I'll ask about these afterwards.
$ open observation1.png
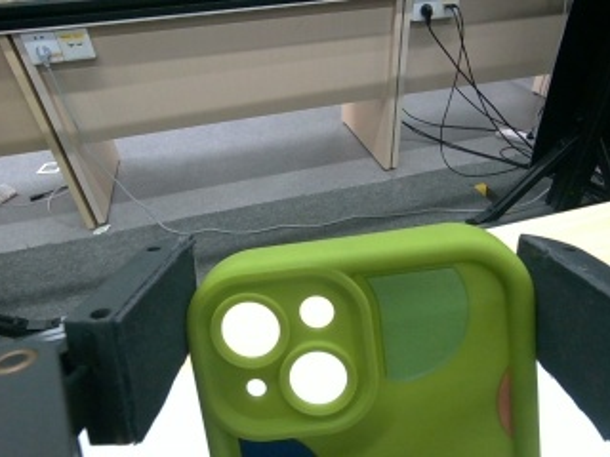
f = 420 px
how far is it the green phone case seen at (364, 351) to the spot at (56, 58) 1.47 m
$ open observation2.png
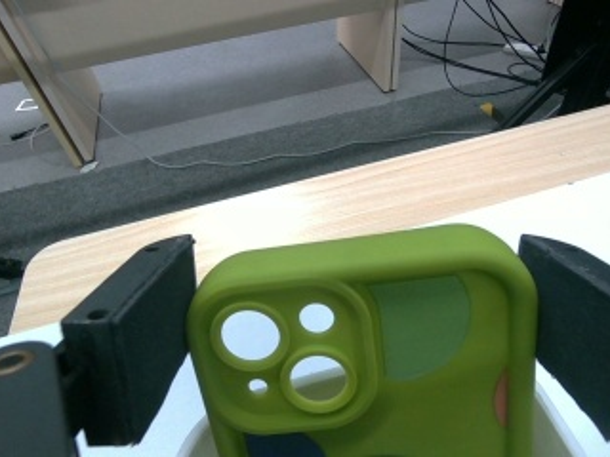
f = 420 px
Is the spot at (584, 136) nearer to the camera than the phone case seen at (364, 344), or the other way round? the phone case seen at (364, 344)
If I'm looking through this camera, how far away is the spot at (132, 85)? 1.92 m
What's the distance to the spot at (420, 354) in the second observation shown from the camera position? 0.08 m
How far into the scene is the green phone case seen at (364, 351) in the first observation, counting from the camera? 0.09 m
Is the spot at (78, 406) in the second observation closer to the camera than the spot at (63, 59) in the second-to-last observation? yep
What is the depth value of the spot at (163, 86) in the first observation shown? 1.38 m
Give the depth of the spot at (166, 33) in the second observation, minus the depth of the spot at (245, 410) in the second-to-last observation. 1.23 m
